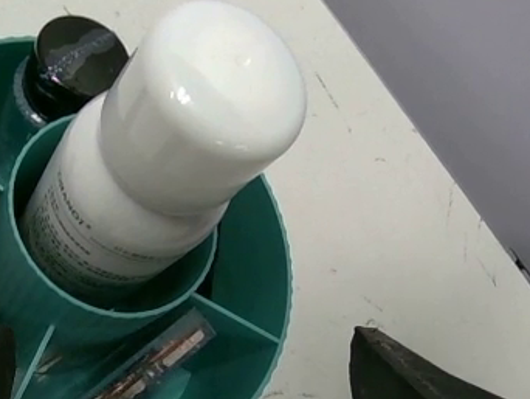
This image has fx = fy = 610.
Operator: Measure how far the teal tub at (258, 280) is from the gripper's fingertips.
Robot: 86 mm
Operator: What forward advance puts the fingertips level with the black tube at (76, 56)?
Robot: 82 mm
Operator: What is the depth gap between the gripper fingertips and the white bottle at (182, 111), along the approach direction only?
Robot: 9 mm
